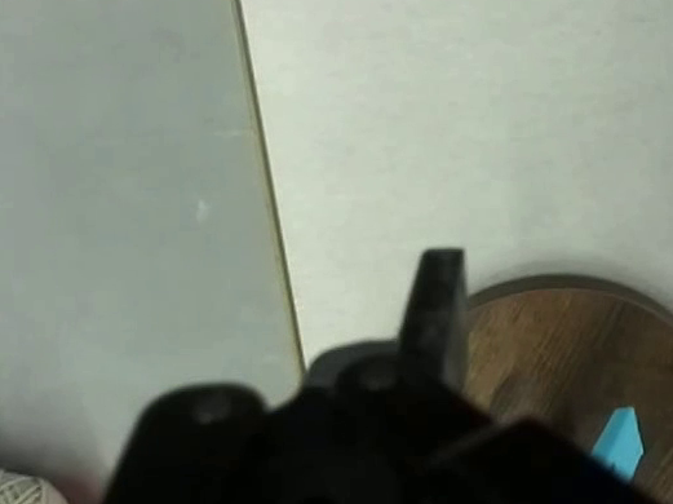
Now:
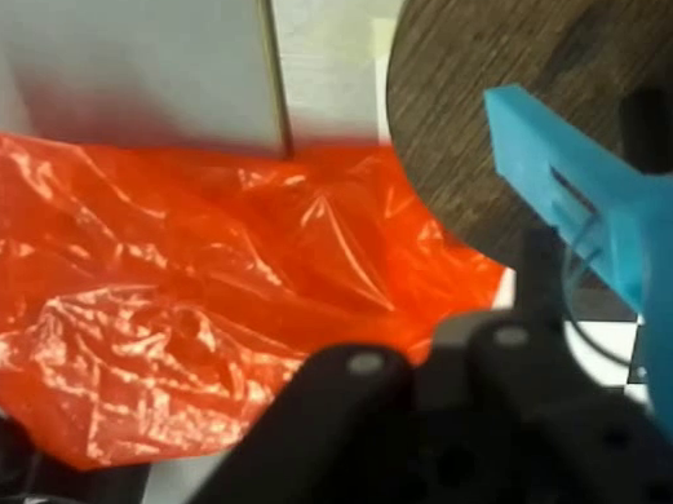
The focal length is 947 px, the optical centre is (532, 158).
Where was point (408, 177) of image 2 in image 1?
hidden
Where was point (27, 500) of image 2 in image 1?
out of view
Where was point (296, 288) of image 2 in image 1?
out of view
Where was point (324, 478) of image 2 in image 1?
on the gripper
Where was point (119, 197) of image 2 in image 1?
out of view
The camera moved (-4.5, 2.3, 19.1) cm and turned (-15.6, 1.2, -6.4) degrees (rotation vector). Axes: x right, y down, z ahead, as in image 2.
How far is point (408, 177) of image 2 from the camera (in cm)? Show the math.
In image 1: hidden, so can't triangulate
Depth ≈ 33.3 cm
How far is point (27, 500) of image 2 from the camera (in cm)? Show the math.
In image 1: out of view, so can't triangulate
Depth ≈ 40.9 cm
